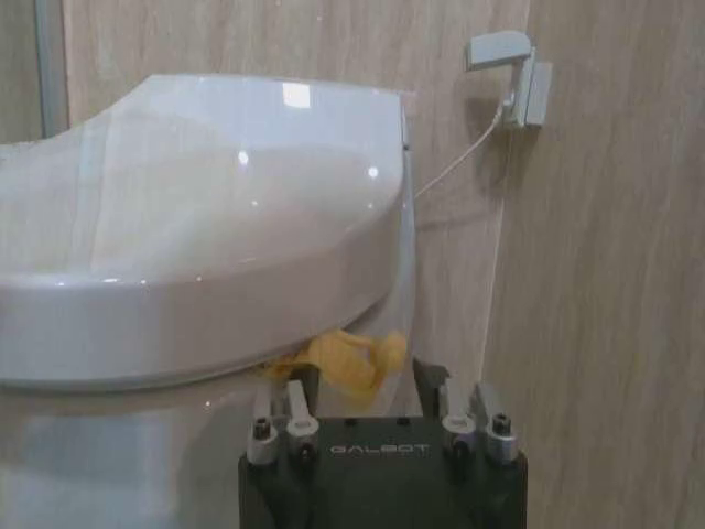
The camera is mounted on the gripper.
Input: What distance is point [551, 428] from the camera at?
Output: 20.4 in
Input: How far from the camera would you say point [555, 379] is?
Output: 20.5 in
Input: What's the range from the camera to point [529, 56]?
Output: 25.5 in
